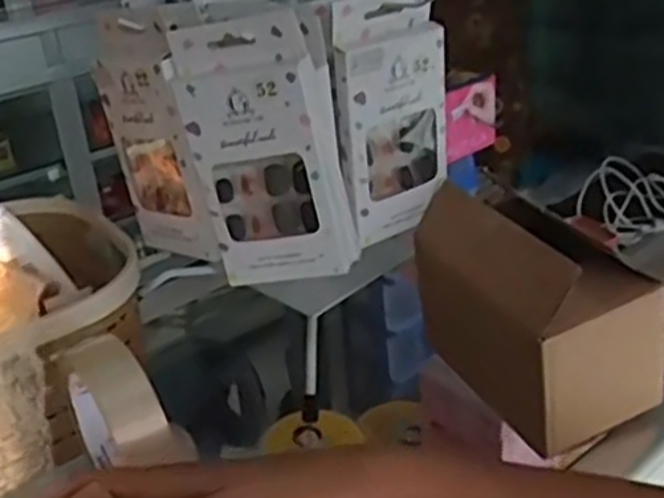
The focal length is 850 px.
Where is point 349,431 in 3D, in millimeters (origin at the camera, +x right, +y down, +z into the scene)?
(14, 145, 685)

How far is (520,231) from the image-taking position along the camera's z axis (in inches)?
17.57

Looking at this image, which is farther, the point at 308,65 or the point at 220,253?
the point at 220,253

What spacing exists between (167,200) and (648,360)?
28.1 centimetres

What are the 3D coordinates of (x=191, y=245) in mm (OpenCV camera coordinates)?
(-80, -2, 487)

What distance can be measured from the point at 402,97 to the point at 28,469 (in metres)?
0.278

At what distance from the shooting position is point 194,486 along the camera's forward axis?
0.318 metres

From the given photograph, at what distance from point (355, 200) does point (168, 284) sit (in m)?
0.194

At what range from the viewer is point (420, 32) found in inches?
18.52

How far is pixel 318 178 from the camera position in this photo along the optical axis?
0.439 m

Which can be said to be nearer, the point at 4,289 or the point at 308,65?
the point at 308,65

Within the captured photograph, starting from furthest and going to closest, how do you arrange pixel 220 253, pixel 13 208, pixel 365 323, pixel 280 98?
1. pixel 365 323
2. pixel 13 208
3. pixel 220 253
4. pixel 280 98

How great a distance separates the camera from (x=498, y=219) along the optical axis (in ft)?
1.507

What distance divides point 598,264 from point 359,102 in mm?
151

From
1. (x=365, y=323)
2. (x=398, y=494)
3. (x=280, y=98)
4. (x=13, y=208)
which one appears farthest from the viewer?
(x=365, y=323)

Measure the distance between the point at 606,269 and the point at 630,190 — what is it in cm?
78.8

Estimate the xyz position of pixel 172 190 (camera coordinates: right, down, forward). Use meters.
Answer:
(-0.090, -0.033, 0.479)

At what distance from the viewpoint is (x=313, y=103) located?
0.436 m

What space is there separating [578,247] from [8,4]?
1.628 metres

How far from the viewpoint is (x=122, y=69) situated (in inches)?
18.15

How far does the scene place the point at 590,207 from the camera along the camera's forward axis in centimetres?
118.3

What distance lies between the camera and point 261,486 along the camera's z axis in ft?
1.000
